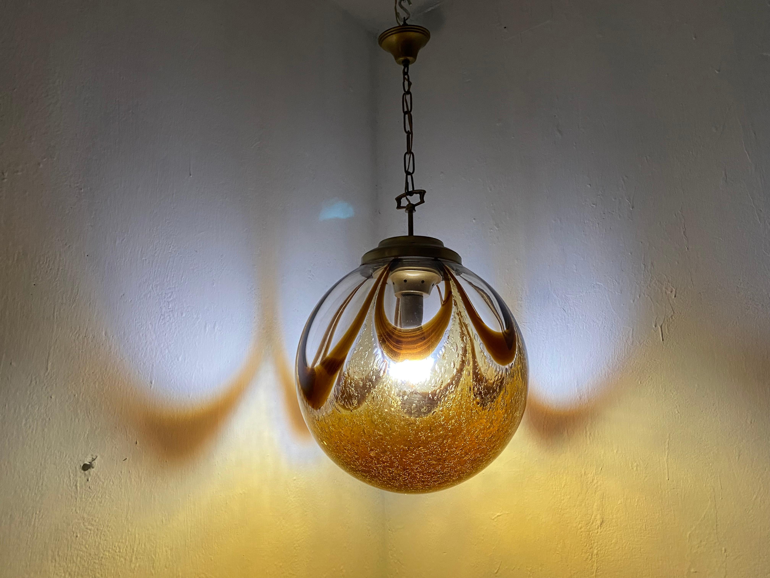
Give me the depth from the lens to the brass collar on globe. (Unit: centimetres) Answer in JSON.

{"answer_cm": 83.7}

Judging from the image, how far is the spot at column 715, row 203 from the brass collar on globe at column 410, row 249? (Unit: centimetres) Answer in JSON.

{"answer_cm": 39.8}

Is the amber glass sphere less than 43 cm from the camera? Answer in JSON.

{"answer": false}

